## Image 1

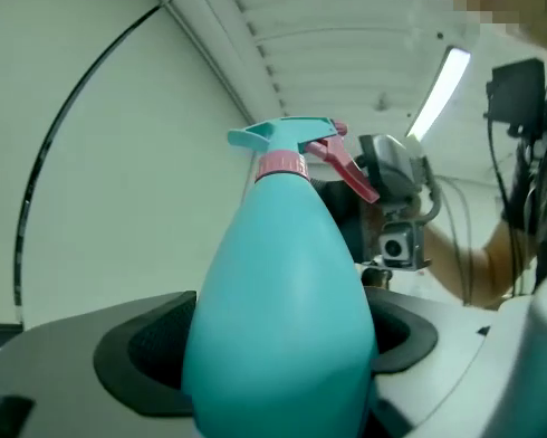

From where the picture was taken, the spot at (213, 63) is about 1.07 m away.
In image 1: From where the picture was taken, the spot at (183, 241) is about 1.26 m away.
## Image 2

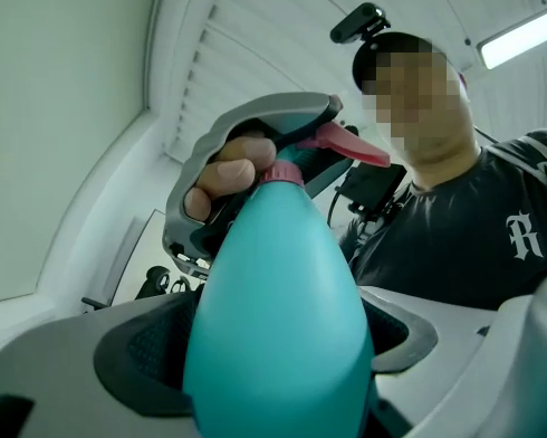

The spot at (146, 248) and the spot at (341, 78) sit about 2.82 m from each other.
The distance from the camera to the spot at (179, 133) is 2.27 m.
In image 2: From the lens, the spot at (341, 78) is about 1.17 m away.
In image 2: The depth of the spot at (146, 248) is 1.81 m.
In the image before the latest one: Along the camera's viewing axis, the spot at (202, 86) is 1.09 m out.
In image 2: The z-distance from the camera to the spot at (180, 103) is 1.69 m.
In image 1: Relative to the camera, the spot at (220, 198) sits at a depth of 1.64 m.
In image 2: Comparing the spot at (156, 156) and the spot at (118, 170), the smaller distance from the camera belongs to the spot at (118, 170).
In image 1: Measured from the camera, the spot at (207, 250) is 1.56 m away.
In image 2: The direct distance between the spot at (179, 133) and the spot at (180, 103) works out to 0.67 m.
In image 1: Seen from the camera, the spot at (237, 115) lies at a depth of 1.63 m.
